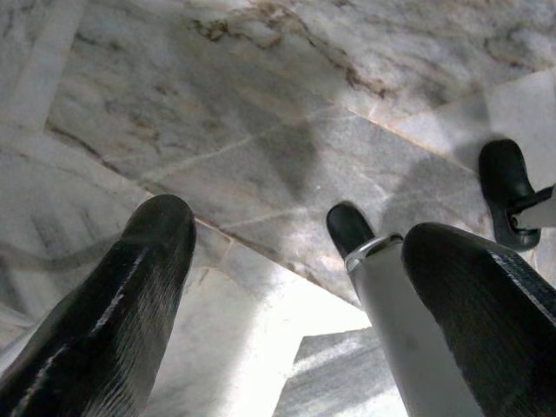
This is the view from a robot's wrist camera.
Point (x=399, y=157) is at a depth of 627 mm.
The distance between the lens and point (x=75, y=248) is 701 mm.
The z-distance from the camera to point (x=471, y=50) is 608 mm.
The distance between the camera and point (x=369, y=211) comes out to 636 mm.
The distance between the camera and point (x=295, y=56) comes out to 631 mm.
The camera sees point (x=197, y=336) at a depth of 683 mm.
From the viewpoint of this photo, point (x=342, y=182) is 637 mm away.
